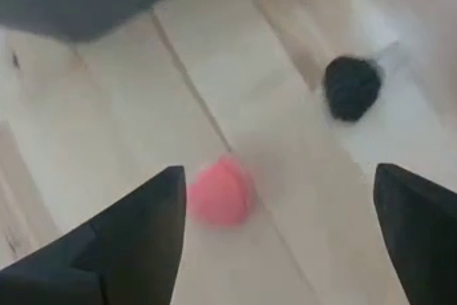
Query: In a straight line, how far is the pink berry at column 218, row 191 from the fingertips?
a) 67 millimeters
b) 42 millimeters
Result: a
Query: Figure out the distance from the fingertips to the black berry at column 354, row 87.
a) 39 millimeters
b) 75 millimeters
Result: b
